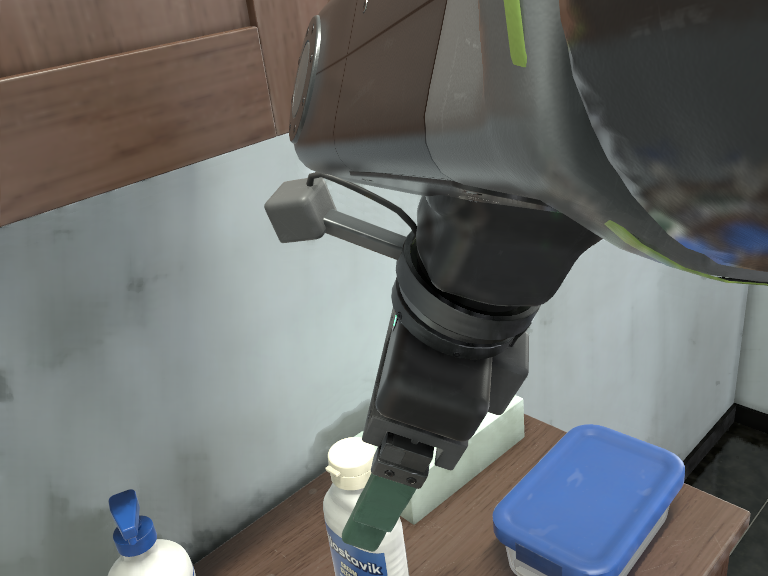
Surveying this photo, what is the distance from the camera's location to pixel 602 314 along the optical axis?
4.517 feet

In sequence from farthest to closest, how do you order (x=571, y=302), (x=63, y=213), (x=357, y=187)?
1. (x=571, y=302)
2. (x=63, y=213)
3. (x=357, y=187)

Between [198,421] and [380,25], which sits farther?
[198,421]

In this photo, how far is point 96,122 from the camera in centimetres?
39.6

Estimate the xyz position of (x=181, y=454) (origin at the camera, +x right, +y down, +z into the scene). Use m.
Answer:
(-0.213, 0.175, 0.766)

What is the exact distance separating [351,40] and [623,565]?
60.8cm

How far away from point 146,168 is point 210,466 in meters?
0.46

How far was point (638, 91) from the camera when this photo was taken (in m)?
0.06

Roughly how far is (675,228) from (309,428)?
0.84m

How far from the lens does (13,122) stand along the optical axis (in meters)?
0.37

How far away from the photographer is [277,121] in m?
0.48

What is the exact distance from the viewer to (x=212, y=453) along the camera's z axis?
79.5cm

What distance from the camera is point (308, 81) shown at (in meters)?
0.25

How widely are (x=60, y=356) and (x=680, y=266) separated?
64.7 centimetres

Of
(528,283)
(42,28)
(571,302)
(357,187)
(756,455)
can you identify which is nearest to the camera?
(528,283)

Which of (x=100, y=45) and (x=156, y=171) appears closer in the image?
(x=100, y=45)

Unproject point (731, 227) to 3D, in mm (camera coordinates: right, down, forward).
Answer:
(31, -5, 65)

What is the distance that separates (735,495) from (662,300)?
66.4 centimetres

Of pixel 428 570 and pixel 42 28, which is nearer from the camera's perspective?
pixel 42 28

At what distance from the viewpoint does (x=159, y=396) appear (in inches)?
28.70

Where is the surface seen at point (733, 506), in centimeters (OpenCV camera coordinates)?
(37.7, 23.6, 78.5)

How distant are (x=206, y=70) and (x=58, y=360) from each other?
0.34 m

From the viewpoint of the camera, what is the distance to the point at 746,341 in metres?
2.01
